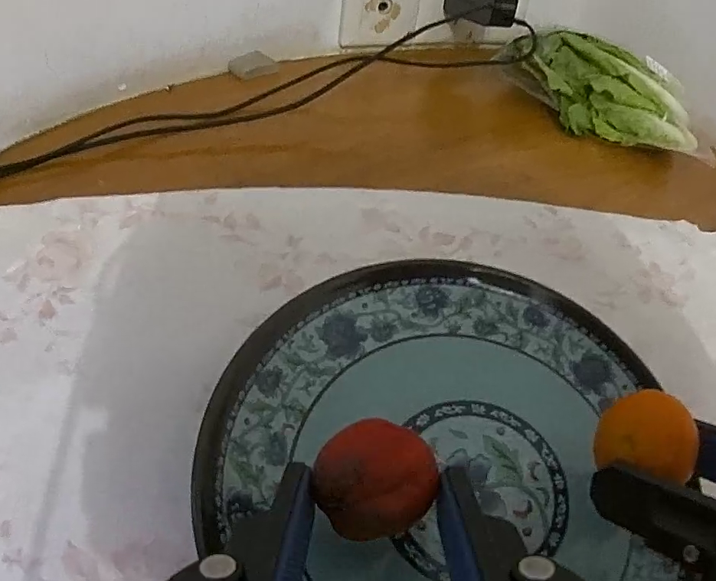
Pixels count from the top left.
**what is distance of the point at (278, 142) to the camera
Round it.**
29 centimetres

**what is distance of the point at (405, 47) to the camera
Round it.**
45 centimetres

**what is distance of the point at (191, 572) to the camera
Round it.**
7 centimetres

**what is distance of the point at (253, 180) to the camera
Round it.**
26 centimetres

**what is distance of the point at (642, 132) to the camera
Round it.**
36 centimetres

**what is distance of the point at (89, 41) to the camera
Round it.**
27 centimetres

